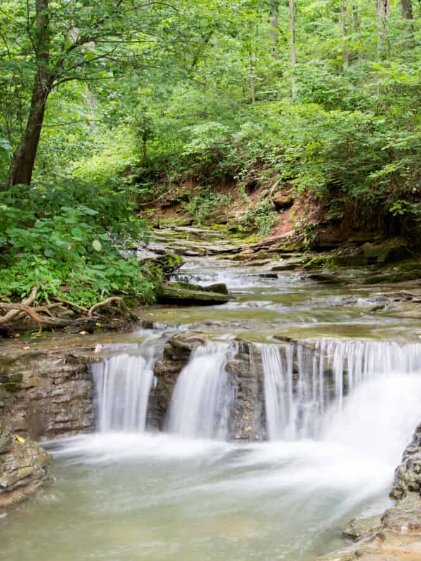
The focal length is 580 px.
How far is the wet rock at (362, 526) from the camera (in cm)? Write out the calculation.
Edges: (343, 535), (381, 516)
True size ≈ 33.8 cm
Apparent size = sqrt((381 - 343)^2 + (535 - 516)^2) = 42 px
Depth = focal length * true size / apparent size = 580 * 33.8 / 42 = 466.8 cm
